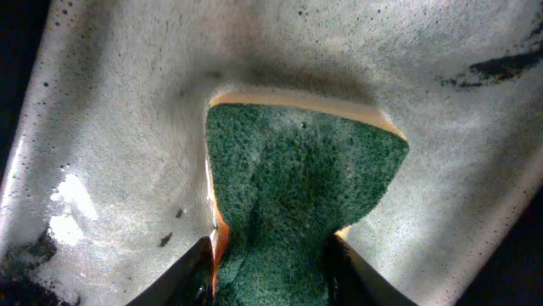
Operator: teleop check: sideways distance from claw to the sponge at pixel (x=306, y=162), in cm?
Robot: right 1.0 cm
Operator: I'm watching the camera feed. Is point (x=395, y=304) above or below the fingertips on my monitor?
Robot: below
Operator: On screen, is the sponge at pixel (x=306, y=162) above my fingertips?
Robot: yes
